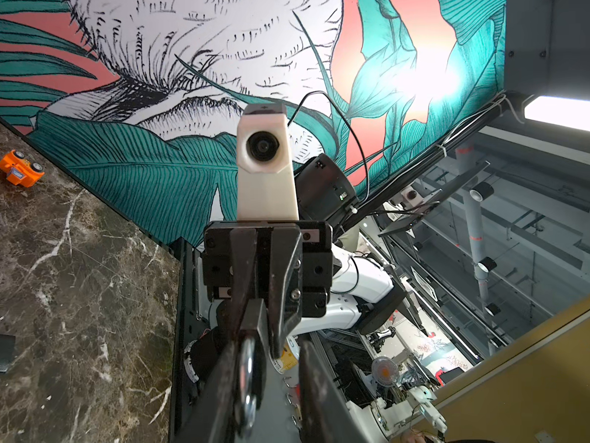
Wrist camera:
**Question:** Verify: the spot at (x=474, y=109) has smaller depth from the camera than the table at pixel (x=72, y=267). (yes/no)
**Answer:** no

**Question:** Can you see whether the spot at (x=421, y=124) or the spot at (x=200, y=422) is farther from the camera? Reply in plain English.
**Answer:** Of the spot at (x=421, y=124) and the spot at (x=200, y=422), the camera is farther from the spot at (x=421, y=124).

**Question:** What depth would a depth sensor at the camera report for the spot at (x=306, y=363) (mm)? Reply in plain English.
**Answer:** Relative to the camera, the spot at (x=306, y=363) sits at a depth of 81 millimetres.

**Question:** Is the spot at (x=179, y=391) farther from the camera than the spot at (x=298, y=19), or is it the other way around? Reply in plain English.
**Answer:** Of the spot at (x=179, y=391) and the spot at (x=298, y=19), the one sitting further away is the spot at (x=298, y=19).

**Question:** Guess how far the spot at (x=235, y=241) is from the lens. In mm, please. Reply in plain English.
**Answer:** In camera coordinates, the spot at (x=235, y=241) has a depth of 154 millimetres.

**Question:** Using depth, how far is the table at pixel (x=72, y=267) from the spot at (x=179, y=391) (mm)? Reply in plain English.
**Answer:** Taking depth into account, the table at pixel (x=72, y=267) and the spot at (x=179, y=391) are 223 millimetres apart.

